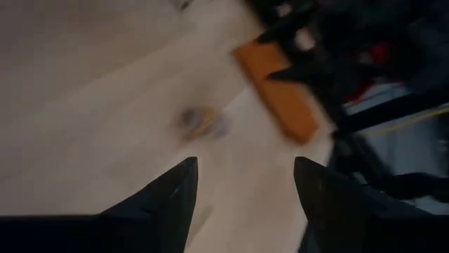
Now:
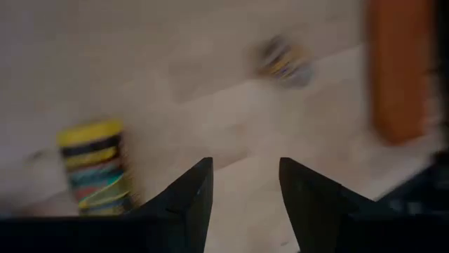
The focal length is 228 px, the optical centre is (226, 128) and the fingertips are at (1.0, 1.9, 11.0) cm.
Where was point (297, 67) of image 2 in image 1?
[215, 122]
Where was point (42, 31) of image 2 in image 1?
out of view
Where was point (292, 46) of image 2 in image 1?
[206, 109]
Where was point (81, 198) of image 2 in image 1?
out of view
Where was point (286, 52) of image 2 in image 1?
[204, 115]
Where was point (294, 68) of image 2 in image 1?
[213, 123]
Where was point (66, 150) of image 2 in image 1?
out of view
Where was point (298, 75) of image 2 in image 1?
[220, 127]
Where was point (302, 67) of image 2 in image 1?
[219, 120]
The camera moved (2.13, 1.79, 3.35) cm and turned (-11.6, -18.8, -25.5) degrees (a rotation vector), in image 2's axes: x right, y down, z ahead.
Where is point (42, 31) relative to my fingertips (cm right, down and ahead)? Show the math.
Same point in image 1: out of view, so can't triangulate
Depth: about 19.1 cm
Right of the camera: about -15.6 cm
Down from the camera: about -8.3 cm
Offset = (right, down, depth) - fingertips = (-15.6, -8.3, 19.1) - (1.0, 1.9, 11.0) = (-16.6, -10.2, 8.1) cm
Between the fingers? no
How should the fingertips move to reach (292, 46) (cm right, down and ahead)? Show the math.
Same point in image 1: (206, 109)
Lens distortion: small
Corrected for the turn = (206, 109) rotated by (11.6, 18.8, 25.5) degrees = (302, 71)
Disparity in y = 71 - 46 = 25 px
Pixels from centre = 71 - 128 = -57 px
Depth = (focal length * move down - pixels from centre * move ahead) / disparity = (228 * 1.79 - (-57) * 3.35) / 25 = (408.12 - (-190.95)) / 25 = 599.07 / 25 = 24.0 cm
Right of the camera: about 7.1 cm
Down from the camera: about -8.8 cm
Offset = (right, down, depth) - fingertips = (7.1, -8.8, 24.0) - (1.0, 1.9, 11.0) = (6.1, -10.7, 13.0) cm
Between the fingers? no
